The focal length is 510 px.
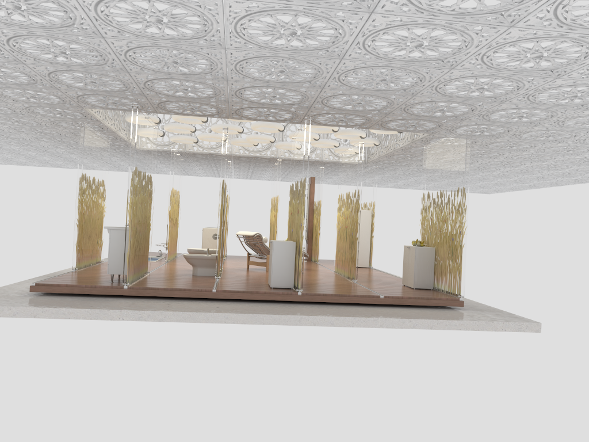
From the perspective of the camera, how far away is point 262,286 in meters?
8.01

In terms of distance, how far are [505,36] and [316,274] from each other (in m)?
6.77

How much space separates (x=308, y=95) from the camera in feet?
23.2

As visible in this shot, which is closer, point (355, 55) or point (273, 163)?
point (355, 55)

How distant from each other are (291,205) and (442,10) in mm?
5150

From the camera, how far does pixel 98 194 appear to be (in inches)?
396

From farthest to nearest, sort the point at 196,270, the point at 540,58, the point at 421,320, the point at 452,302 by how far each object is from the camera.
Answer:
the point at 196,270
the point at 452,302
the point at 421,320
the point at 540,58

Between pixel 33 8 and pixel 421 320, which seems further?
pixel 421 320

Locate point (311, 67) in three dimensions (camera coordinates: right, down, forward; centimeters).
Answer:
(19, -175, 581)

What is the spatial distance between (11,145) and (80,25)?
10.9 meters

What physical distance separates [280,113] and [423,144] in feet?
12.0

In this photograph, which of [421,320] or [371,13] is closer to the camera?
[371,13]

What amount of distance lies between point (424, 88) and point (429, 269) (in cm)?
349

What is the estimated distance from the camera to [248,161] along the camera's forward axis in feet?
48.9

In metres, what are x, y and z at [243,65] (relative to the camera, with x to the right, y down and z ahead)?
(-0.59, -1.79, 5.88)

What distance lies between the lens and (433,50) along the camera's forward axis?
16.7 feet

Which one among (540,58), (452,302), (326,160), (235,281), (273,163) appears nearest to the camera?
(540,58)

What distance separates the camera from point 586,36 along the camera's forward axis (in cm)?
454

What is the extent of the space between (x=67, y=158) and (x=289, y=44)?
13.7m

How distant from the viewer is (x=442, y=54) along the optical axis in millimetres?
5166

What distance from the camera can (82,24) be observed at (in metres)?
4.86

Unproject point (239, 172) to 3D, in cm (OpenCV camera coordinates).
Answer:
(-200, -174, 1853)

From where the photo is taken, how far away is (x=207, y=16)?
451cm
